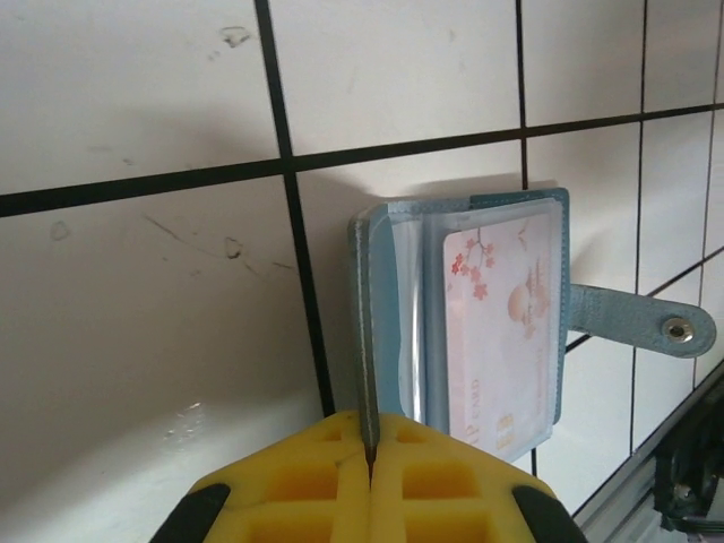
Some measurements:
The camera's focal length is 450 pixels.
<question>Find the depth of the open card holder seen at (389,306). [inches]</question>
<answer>5.1 in</answer>
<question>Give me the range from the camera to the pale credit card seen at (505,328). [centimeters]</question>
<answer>15.8 cm</answer>
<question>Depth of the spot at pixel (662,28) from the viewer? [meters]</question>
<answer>0.222 m</answer>
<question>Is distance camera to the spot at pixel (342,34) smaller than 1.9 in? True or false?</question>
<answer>false</answer>
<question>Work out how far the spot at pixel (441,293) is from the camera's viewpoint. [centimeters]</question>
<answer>13.7 cm</answer>
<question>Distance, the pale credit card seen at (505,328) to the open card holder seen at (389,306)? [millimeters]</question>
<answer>52 mm</answer>
